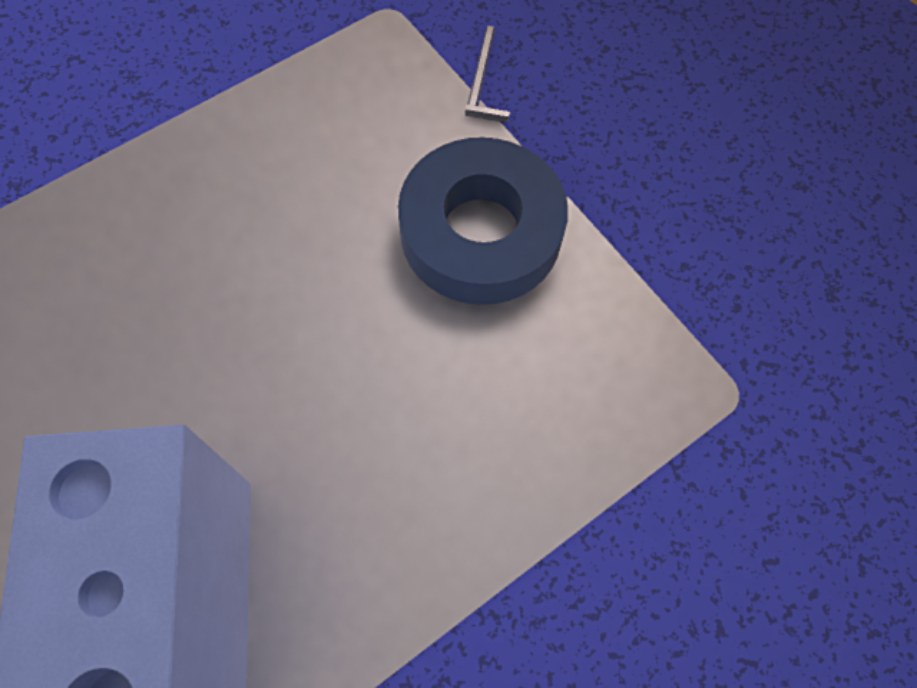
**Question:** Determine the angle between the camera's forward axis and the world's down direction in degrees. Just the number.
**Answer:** 22

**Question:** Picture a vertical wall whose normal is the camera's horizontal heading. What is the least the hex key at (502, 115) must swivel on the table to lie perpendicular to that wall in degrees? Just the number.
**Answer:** 9

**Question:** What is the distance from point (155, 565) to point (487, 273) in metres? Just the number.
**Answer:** 0.16

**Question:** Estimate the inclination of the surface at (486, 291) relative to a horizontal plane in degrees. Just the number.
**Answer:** 90

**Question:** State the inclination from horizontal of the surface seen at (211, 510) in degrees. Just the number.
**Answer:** 90

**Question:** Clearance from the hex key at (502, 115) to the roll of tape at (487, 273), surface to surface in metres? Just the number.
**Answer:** 0.02

